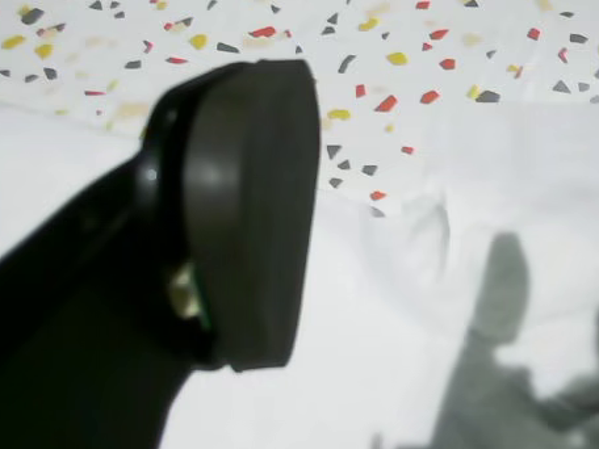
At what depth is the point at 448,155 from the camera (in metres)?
0.38

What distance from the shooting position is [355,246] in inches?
14.47

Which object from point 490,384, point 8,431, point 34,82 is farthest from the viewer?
point 34,82

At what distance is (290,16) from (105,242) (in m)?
0.41

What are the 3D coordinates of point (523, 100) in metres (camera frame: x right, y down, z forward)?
(0.125, -0.069, 0.386)

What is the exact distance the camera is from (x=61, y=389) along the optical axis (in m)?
0.07

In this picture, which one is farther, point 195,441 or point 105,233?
point 195,441

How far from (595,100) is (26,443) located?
0.37 meters

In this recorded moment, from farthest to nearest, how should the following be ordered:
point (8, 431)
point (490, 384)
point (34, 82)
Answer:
point (34, 82) → point (490, 384) → point (8, 431)

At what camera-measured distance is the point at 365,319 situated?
0.35m

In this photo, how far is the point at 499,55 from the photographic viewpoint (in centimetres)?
40.5

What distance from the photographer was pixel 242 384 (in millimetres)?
349

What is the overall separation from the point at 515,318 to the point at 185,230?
0.887 feet

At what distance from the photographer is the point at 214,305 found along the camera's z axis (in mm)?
89

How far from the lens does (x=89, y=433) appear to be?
78 mm

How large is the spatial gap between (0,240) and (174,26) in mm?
161

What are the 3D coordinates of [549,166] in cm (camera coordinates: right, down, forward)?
(13.0, -2.9, 36.1)

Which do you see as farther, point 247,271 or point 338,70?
point 338,70

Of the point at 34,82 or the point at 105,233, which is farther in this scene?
the point at 34,82

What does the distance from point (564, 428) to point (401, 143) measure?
16.9 cm

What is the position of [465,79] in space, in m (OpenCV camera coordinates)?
(0.095, -0.083, 0.402)

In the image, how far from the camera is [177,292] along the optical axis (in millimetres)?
88

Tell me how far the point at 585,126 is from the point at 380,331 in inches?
6.11
